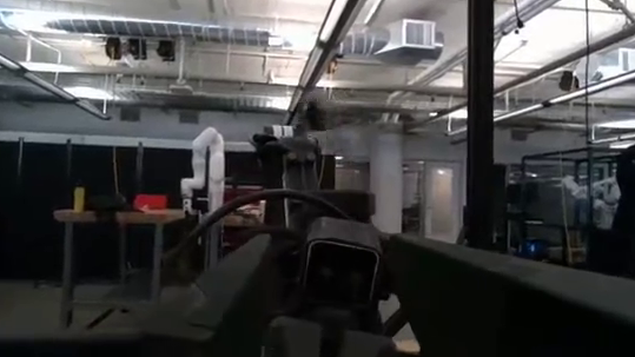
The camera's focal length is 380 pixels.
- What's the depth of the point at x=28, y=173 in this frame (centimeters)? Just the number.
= 411.9
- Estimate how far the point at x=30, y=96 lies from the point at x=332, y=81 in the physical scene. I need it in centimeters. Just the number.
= 393.1
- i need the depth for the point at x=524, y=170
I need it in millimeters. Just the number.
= 5541
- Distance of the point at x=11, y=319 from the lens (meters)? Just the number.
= 2.924
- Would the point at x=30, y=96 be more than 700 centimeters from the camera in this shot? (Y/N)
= N
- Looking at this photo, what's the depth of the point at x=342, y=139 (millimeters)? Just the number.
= 5622
